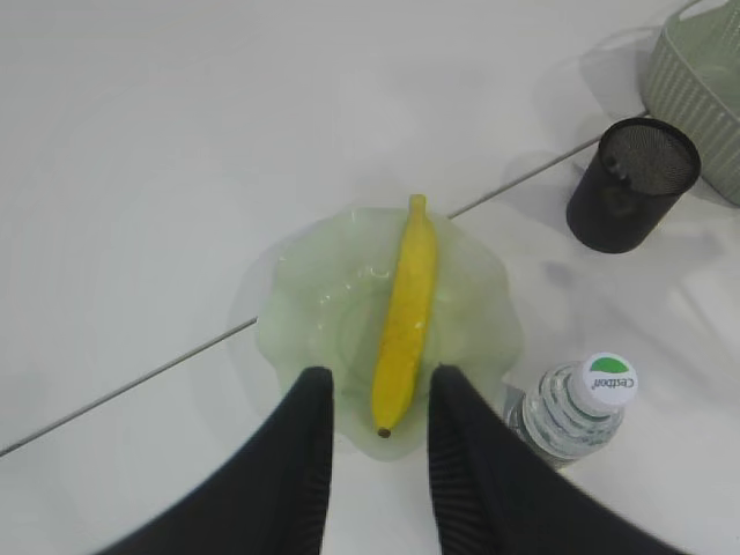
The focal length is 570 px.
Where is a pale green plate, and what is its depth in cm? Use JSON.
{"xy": [322, 317], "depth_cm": 52.5}
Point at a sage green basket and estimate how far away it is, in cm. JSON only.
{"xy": [692, 83], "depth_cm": 54.2}
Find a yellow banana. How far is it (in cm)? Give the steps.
Position in the image: (409, 309)
Edges: (383, 436), (428, 218)
Size in the image = sqrt((428 - 383)^2 + (436 - 218)^2) = 223 px
Actual size: about 18.6 cm
Depth = focal length * actual size / size in the image = 570 * 18.6 / 223 = 47.5 cm
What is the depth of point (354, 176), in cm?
60.5
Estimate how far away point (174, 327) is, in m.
0.53
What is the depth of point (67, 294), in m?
0.55
